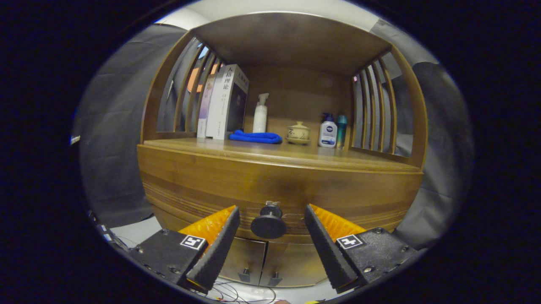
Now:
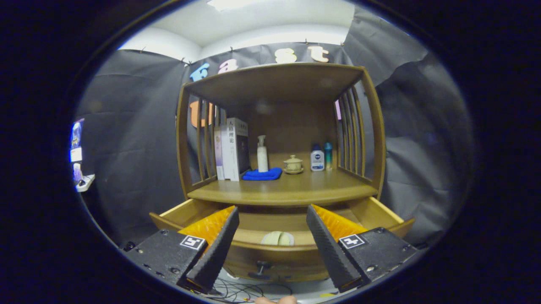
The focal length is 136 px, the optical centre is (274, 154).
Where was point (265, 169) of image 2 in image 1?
[262, 131]
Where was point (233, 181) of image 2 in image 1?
[215, 140]
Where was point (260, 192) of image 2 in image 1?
[249, 152]
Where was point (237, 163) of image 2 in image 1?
[226, 116]
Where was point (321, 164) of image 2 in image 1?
[332, 138]
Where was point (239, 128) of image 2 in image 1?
[238, 78]
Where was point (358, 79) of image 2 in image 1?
[386, 52]
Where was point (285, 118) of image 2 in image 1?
[296, 81]
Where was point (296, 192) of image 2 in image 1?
[310, 155]
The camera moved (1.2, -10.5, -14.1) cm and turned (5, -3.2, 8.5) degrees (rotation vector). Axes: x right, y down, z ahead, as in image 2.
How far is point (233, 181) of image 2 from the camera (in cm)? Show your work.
In image 1: (215, 140)
Lens distortion: too large to triangulate
Depth ≈ 48.1 cm
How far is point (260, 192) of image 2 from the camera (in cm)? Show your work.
In image 1: (249, 152)
Lens distortion: too large to triangulate
Depth ≈ 36.3 cm
